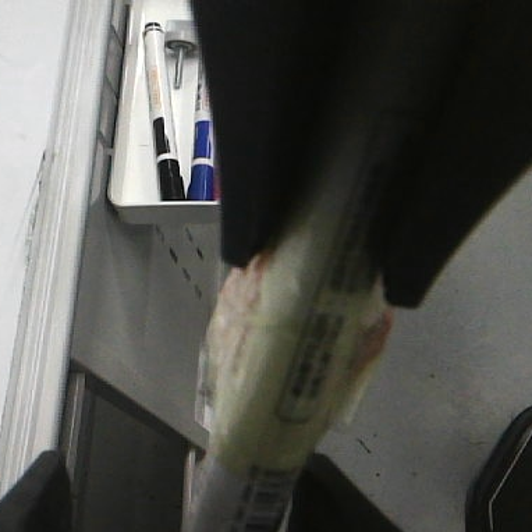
| fingertip advance needed to reach the marker near (171, 188) | 33.4 centimeters |
